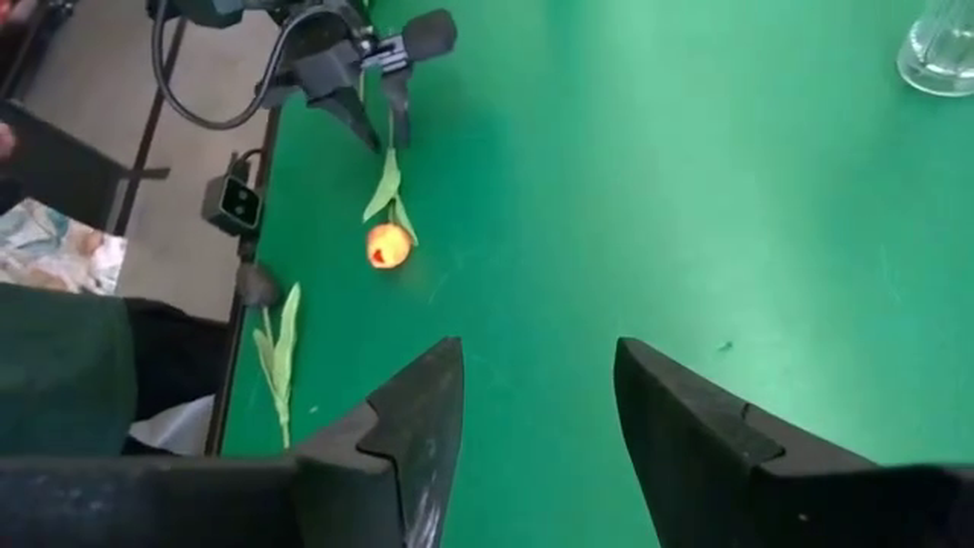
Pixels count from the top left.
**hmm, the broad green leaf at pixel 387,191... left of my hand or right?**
Left.

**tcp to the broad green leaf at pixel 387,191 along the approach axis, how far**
14.3in.

